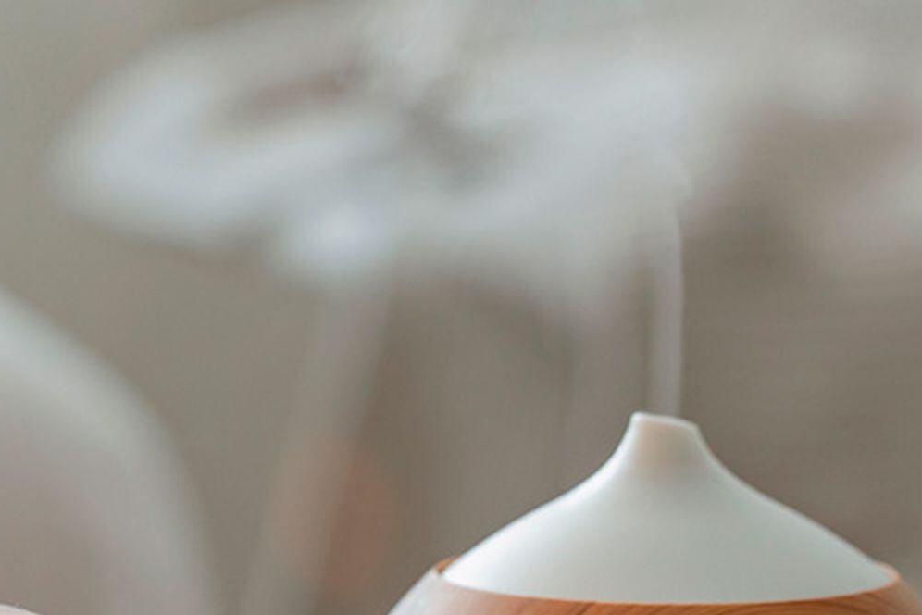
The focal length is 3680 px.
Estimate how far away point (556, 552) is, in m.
0.880
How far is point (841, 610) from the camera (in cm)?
85.5
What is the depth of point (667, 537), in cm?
87.0
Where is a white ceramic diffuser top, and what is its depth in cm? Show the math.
Pixel: (666, 536)
Edge pixels: (458, 558), (890, 572)
Size in the image = sqrt((890 - 458)**2 + (572 - 558)**2) = 432 px
Actual size ~ 10.3 cm
Distance = focal length * actual size / size in the image = 3680 * 10.3 / 432 = 87.7 cm
